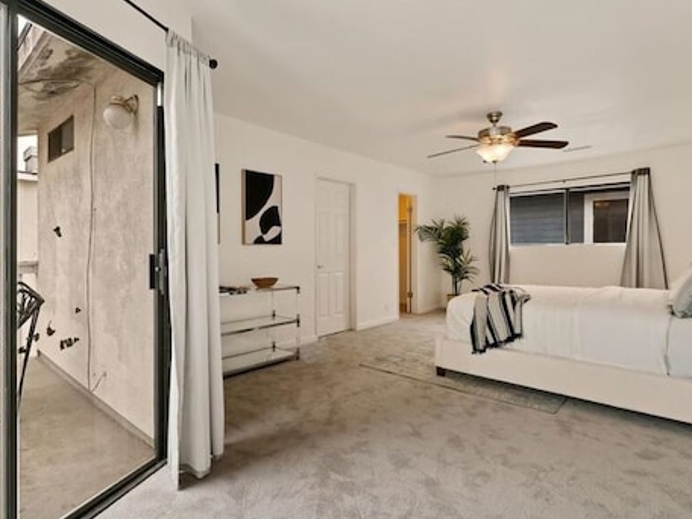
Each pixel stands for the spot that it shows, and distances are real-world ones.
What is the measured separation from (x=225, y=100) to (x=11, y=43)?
2154mm

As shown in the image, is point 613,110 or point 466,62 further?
point 613,110

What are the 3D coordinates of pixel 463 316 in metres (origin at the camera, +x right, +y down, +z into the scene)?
(0.98, 0.48, 3.39)

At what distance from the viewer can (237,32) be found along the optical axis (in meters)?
2.25

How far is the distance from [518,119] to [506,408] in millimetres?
2872

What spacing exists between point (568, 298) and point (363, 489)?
2.39 meters

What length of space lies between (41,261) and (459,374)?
326cm

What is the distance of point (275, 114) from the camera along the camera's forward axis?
3.66 m

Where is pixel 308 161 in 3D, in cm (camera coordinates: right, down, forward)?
(-48, -121, 462)

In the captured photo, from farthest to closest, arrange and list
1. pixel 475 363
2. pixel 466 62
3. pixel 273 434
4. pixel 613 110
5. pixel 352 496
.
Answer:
pixel 613 110, pixel 475 363, pixel 466 62, pixel 273 434, pixel 352 496

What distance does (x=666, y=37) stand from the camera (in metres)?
2.55

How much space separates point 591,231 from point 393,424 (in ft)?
16.6

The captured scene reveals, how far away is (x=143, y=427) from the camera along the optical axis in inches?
79.0

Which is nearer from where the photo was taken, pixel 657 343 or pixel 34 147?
pixel 34 147

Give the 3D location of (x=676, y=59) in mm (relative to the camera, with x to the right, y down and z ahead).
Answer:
(2289, -1406, 2871)

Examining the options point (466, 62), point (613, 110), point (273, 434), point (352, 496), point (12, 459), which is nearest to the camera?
point (12, 459)

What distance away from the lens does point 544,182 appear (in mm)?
6311

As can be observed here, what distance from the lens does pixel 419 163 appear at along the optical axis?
6051 millimetres

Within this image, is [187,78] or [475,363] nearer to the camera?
[187,78]

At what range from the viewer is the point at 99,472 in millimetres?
1793

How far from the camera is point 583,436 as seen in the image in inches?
97.4

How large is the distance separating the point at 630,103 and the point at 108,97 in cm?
433

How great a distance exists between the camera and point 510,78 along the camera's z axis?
3075mm
